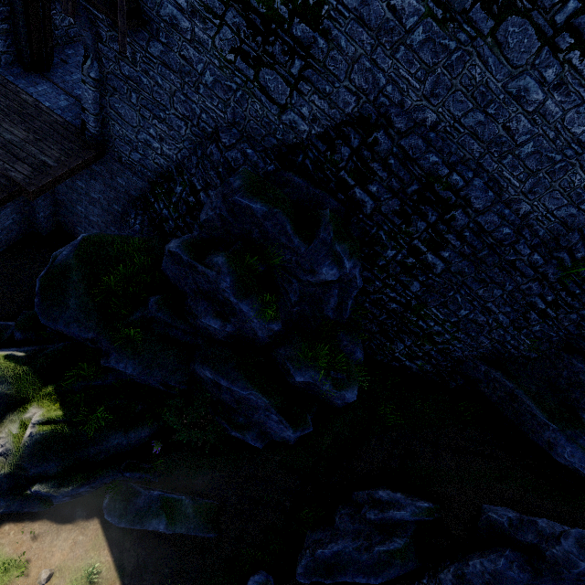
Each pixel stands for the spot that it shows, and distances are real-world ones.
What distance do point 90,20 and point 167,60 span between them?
2062 millimetres

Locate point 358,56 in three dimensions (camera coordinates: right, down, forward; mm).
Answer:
(1443, -5147, 6371)

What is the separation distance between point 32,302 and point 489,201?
16689 mm

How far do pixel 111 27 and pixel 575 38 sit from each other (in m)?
10.1

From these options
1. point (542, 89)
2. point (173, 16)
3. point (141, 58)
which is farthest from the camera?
point (141, 58)

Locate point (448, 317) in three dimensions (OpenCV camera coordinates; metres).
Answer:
(5.43, 0.88, 10.20)

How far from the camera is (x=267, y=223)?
7352 mm

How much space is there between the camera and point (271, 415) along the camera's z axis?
9.00 m

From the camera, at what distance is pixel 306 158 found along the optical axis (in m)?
8.20

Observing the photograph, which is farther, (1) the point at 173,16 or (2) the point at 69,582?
(2) the point at 69,582

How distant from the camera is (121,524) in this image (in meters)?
9.07

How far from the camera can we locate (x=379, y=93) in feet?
22.1

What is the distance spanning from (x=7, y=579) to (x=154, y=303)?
8276mm

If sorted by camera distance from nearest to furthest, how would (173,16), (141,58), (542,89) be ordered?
(542,89), (173,16), (141,58)

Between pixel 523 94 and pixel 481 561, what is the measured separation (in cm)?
1139

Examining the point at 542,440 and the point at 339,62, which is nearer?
the point at 339,62

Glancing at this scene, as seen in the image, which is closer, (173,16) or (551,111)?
(551,111)

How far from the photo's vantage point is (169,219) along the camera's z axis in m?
10.2

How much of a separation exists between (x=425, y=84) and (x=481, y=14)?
4.24ft

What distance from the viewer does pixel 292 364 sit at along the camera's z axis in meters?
9.05

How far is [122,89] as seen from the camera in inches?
330

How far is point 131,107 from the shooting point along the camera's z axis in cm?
872

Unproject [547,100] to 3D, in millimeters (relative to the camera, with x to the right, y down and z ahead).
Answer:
(5242, -3962, 6023)
